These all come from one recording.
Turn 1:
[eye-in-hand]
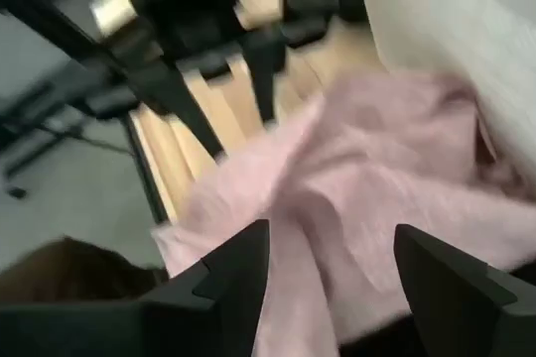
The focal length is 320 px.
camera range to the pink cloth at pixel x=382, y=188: 19.8 centimetres.
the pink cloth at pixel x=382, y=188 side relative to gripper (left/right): Right.
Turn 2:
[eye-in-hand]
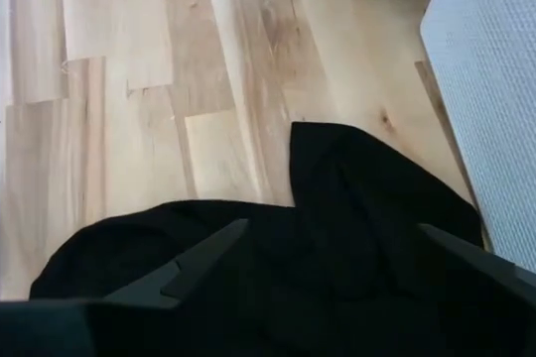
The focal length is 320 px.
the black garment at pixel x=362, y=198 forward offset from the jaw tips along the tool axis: 13.4 centimetres.
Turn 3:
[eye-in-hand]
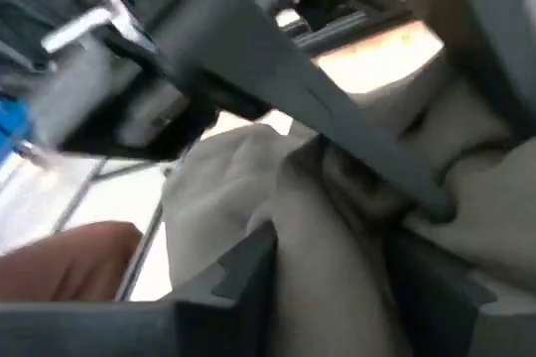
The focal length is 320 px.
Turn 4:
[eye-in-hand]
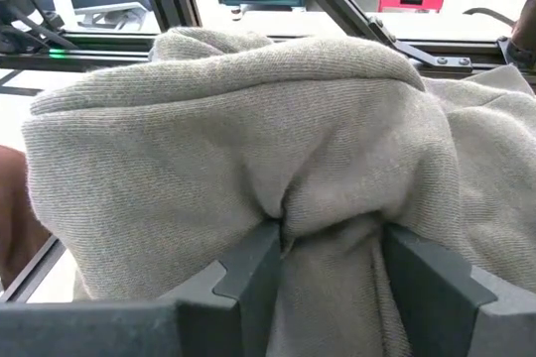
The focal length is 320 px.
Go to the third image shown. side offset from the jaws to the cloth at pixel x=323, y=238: Left by 0.5 centimetres.
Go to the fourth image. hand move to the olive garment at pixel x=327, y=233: Left by 0.3 centimetres, up by 0.3 centimetres, back by 0.4 centimetres.
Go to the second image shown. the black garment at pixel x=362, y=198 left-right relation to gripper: Right.
